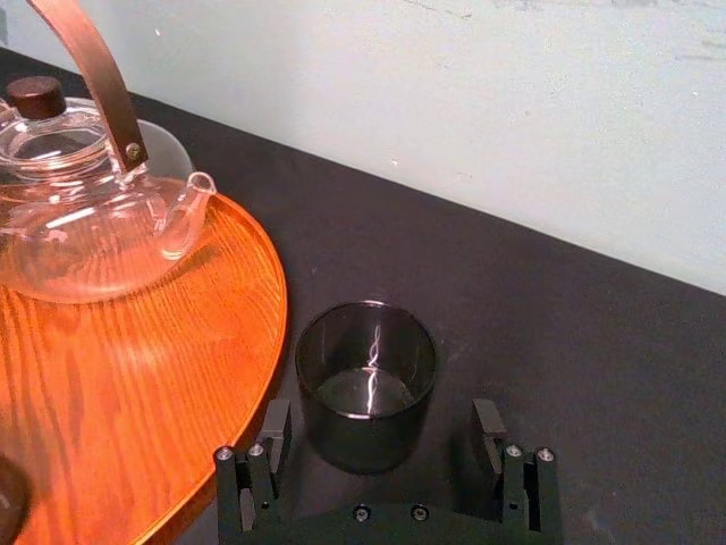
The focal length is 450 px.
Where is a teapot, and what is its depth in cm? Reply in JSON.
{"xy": [94, 227], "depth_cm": 25.8}
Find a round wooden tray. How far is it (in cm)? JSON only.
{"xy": [125, 391], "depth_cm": 24.7}
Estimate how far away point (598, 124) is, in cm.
30.1
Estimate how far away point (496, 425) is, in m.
0.164
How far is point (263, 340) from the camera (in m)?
0.274
